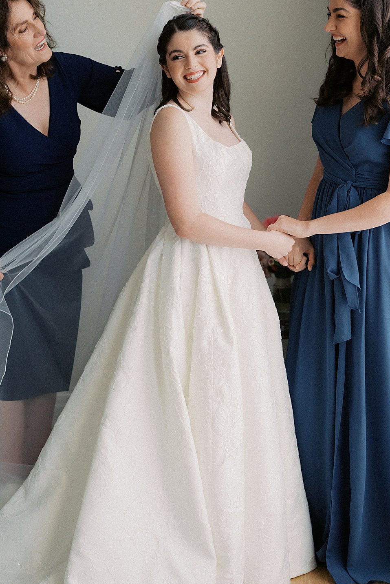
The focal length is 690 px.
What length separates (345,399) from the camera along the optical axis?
207 centimetres

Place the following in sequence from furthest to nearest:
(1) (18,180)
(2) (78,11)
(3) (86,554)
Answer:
(2) (78,11) > (1) (18,180) > (3) (86,554)

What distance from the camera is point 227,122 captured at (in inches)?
79.5

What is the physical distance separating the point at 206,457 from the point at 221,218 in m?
0.64

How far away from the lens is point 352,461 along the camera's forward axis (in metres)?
2.03

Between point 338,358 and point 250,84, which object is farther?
point 250,84

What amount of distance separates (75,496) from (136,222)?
774mm

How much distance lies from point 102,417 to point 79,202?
0.59 m

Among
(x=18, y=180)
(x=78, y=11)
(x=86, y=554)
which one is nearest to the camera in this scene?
(x=86, y=554)

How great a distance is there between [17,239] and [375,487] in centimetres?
130

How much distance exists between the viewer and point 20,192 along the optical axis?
2115 mm

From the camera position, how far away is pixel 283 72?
3.04 m

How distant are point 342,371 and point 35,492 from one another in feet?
3.03

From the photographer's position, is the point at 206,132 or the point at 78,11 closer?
the point at 206,132

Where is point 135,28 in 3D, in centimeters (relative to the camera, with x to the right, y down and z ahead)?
(-27, -119, 301)

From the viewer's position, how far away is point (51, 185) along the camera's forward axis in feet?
7.02

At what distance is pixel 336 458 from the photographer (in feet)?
6.78

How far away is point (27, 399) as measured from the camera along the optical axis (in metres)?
2.04

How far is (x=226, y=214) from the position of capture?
1941mm

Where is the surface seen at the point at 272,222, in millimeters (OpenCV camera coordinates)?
(254, -229, 2252)

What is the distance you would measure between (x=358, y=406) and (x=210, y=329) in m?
0.51

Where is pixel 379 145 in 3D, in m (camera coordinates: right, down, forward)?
(0.52, -0.41, 1.90)
